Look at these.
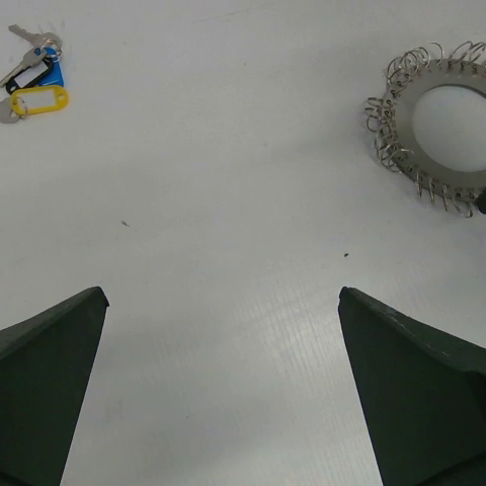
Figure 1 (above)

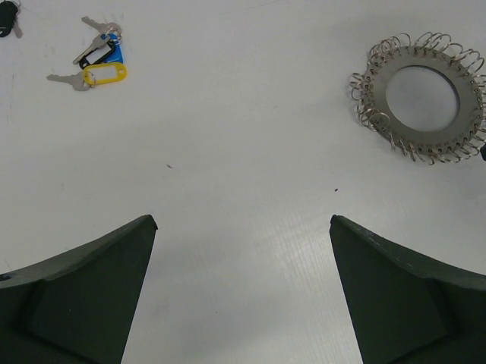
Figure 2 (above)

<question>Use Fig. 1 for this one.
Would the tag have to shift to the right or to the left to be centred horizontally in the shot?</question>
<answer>right</answer>
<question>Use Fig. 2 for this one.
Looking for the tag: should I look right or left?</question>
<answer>left</answer>
